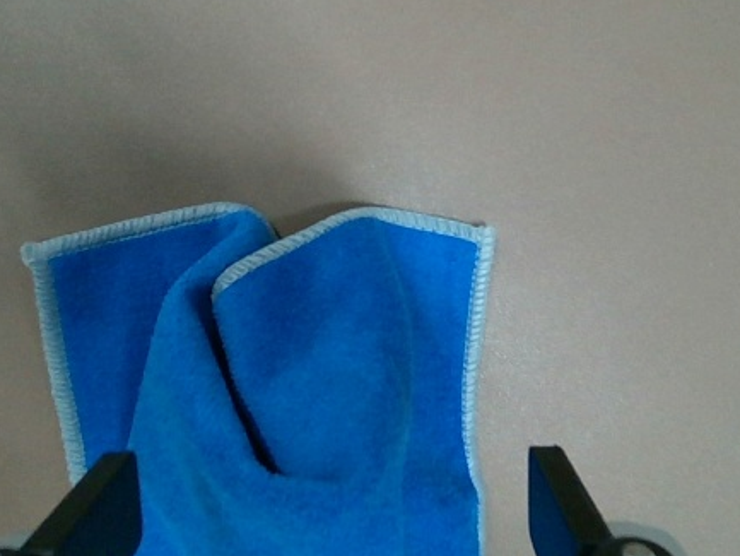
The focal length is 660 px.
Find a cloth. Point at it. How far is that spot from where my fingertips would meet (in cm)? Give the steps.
Where the fingertips would meet: at (336, 457), depth ≈ 16.4 cm
Cloth: at (286, 380), depth ≈ 20.6 cm
Forward = object depth − fingertip depth = 20.6 − 16.4 = 4.2 cm
Right of the fingertips ≈ -1.8 cm
Down from the fingertips ≈ -0.9 cm
Distance = √(forward² + right² + down²) = √(4.2² + (-1.8)² + (-0.9)²) = 4.7 cm
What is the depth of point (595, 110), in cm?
24.6
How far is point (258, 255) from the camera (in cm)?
20.4
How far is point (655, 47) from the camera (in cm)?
24.8
